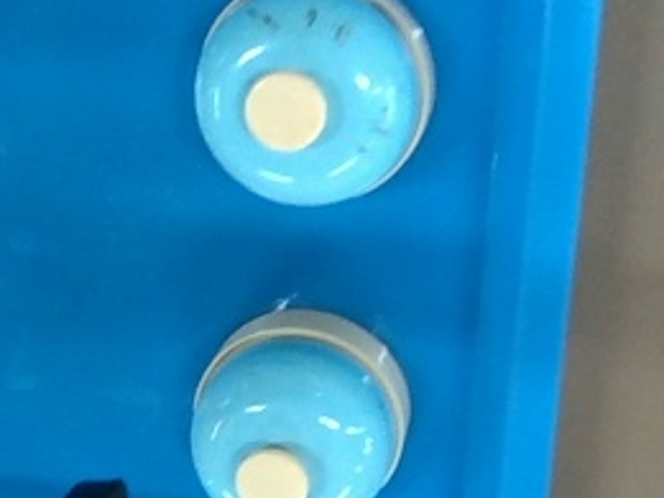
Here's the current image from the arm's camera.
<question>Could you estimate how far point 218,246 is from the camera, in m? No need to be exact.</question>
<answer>0.31 metres.</answer>
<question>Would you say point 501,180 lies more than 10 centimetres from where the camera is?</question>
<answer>Yes.</answer>
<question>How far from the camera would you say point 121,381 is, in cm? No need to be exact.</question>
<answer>33 centimetres.</answer>
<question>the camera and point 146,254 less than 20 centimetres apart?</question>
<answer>No.</answer>
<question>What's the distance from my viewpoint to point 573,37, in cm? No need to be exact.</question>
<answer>23 centimetres.</answer>
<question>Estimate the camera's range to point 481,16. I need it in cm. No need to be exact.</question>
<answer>27 centimetres.</answer>
